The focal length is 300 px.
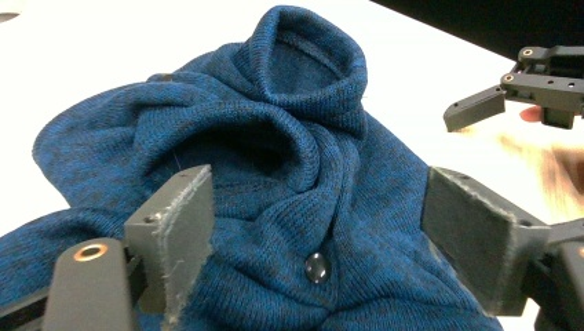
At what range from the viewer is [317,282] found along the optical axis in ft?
0.375

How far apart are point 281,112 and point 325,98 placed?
0.82 inches

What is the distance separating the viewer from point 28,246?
0.294ft

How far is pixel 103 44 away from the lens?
0.745 ft

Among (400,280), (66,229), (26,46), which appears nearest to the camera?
(66,229)

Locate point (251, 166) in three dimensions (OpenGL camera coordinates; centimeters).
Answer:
(-2.0, 0.0, -14.9)

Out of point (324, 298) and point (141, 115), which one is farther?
point (141, 115)

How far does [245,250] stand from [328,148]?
56 mm

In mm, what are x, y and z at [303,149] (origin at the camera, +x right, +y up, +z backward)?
(5, 7, -128)

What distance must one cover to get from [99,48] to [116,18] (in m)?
0.042

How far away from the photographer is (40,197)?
15.4 centimetres

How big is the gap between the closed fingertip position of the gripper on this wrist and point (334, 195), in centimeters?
1.4

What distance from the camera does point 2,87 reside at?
18.9cm

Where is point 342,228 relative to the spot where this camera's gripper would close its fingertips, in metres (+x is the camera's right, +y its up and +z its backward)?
(0.011, -0.019, -0.012)

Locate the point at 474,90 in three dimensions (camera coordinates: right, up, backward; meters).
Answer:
(0.170, 0.070, -0.276)

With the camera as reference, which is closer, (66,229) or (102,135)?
(66,229)

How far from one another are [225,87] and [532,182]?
232 mm

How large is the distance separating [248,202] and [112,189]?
0.057 meters

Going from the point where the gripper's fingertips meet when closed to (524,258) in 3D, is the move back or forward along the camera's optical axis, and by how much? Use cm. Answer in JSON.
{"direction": "back", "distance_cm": 4.8}

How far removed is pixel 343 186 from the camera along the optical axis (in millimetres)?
133

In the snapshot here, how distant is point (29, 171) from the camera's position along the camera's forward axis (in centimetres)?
16.1

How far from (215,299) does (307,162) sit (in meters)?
0.063

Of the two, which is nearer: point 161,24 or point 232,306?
point 232,306

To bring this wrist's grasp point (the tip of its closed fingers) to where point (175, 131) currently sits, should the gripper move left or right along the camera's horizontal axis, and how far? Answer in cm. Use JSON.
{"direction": "left", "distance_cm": 6.1}

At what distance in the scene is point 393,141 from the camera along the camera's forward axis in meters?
0.174

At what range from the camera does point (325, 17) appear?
0.302 meters

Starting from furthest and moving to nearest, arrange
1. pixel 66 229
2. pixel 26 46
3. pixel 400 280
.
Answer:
1. pixel 26 46
2. pixel 400 280
3. pixel 66 229
